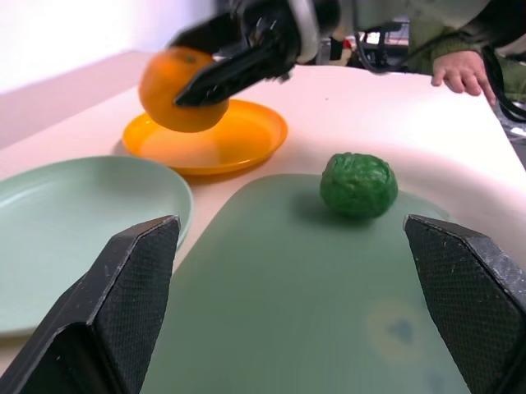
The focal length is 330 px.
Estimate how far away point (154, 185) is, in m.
0.31
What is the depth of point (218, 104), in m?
0.27
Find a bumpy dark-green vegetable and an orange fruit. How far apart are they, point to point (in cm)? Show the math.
Bumpy dark-green vegetable: at (358, 186), depth ≈ 25.4 cm
Orange fruit: at (173, 67), depth ≈ 24.5 cm
Difference in the image plane ≈ 17.0 cm
Depth difference = 25.4 − 24.5 = 0.9 cm
Straight-line distance = √(difference in the image plane² + depth difference²) = √(17.0² + 0.9²) = 17.0 cm
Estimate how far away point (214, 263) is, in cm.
24.6
